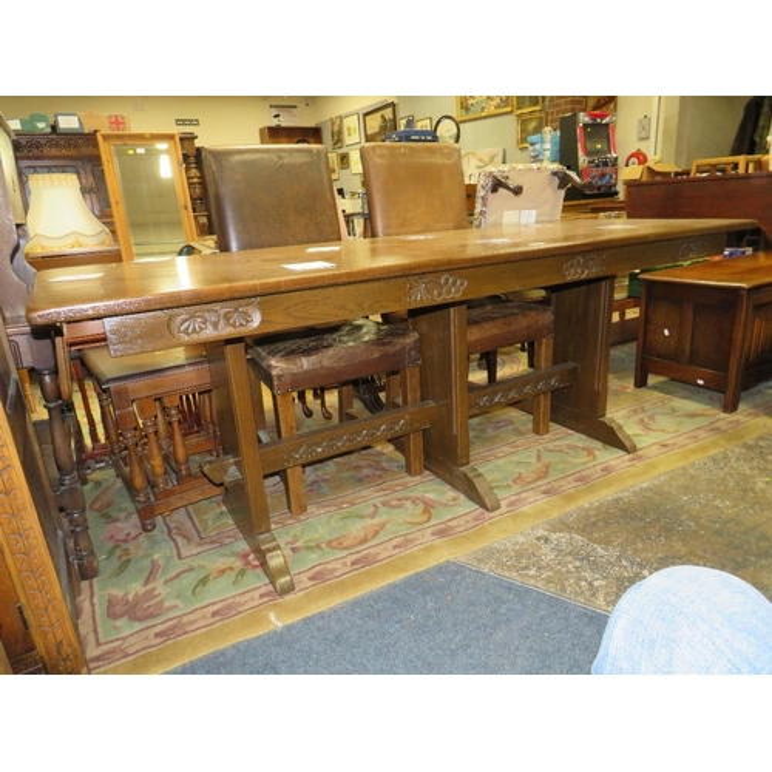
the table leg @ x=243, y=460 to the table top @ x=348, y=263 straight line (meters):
0.59
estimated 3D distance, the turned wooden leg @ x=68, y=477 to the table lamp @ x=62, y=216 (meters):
1.29
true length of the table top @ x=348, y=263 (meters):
1.73
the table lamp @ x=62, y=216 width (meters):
0.36
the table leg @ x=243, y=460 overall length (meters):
0.67
